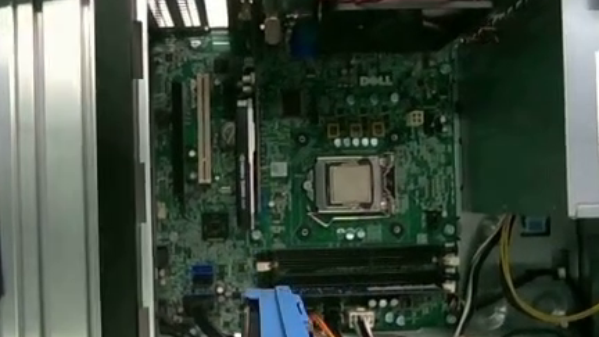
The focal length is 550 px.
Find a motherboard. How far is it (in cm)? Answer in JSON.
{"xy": [305, 172], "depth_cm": 44.2}
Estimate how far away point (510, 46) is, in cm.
36.6
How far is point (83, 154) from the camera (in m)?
0.454
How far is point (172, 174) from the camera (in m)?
0.437
